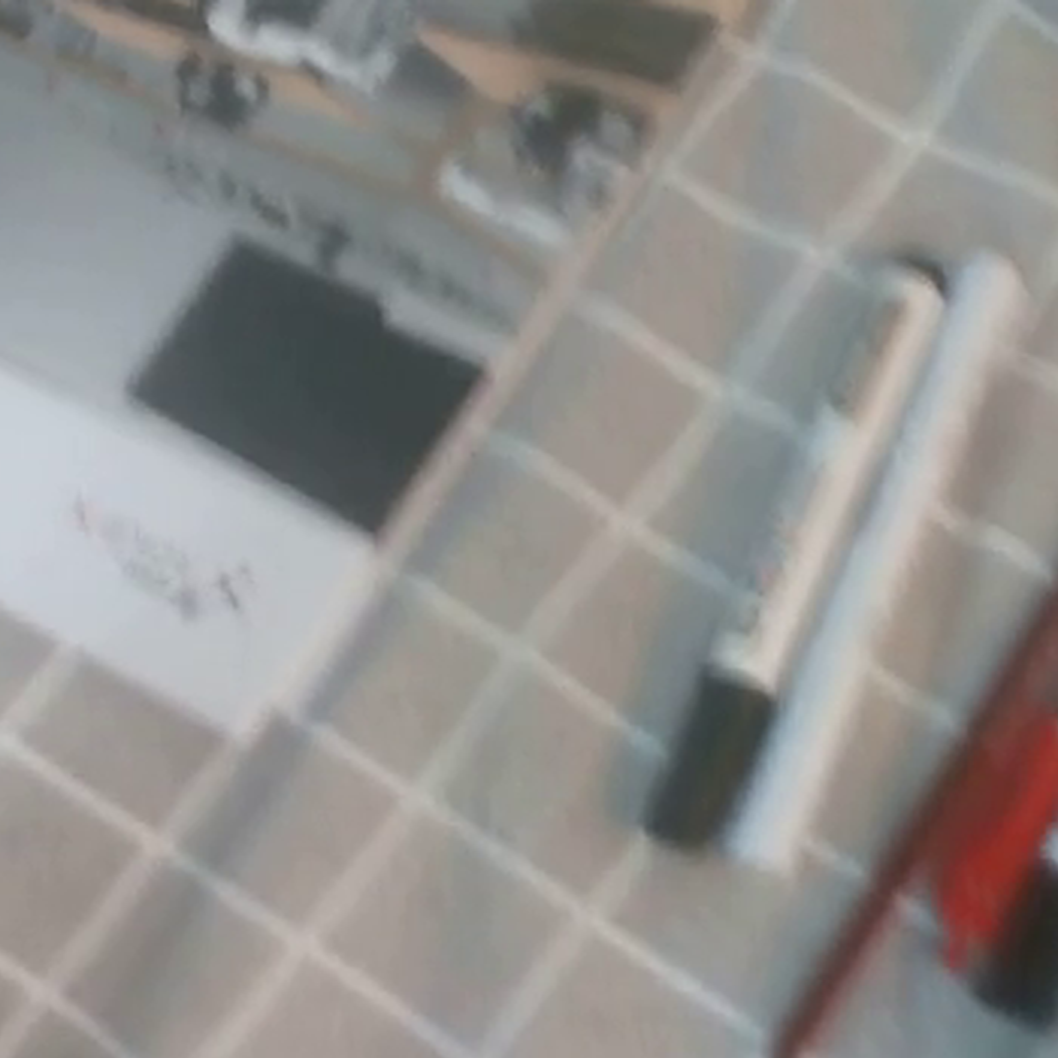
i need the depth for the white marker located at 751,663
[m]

0.379 m.

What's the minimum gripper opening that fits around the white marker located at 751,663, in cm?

1.6 cm.

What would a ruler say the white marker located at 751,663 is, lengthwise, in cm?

13.8 cm.

